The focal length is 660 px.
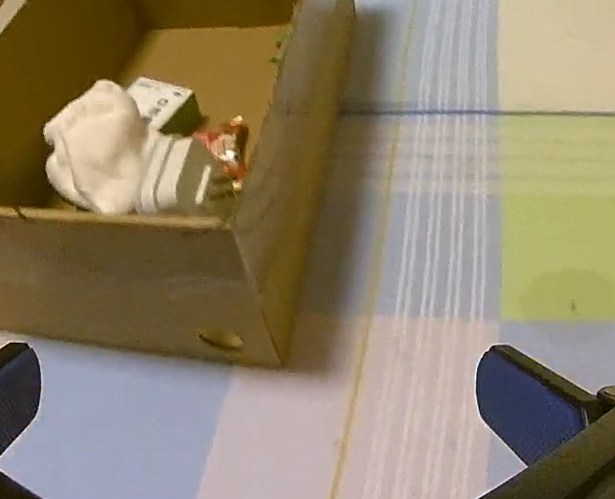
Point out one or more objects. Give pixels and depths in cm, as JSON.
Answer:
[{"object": "checked tablecloth", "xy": [575, 198], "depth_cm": 41.6}]

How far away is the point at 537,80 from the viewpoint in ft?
1.595

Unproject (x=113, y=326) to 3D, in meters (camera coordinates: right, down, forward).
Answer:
(-0.111, 0.046, 0.373)

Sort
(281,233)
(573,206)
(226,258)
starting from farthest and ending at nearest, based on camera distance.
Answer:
(573,206)
(281,233)
(226,258)

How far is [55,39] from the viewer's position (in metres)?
0.474

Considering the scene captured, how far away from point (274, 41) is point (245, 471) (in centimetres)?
37.2

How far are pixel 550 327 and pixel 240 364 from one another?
17.9 centimetres

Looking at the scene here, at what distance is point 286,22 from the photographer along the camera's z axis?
22.58 inches

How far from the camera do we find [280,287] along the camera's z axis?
0.357m

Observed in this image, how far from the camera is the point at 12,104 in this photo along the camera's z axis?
1.414 feet

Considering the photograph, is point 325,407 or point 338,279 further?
point 338,279

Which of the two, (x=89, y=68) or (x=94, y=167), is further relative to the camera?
(x=89, y=68)

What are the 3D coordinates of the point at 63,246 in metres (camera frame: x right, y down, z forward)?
(-0.118, 0.000, 0.311)

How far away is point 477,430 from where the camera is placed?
335 mm

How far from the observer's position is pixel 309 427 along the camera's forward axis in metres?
0.353

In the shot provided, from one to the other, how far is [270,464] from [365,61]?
0.335m

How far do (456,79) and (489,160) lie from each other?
9.0 centimetres

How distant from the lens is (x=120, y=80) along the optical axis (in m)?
0.568
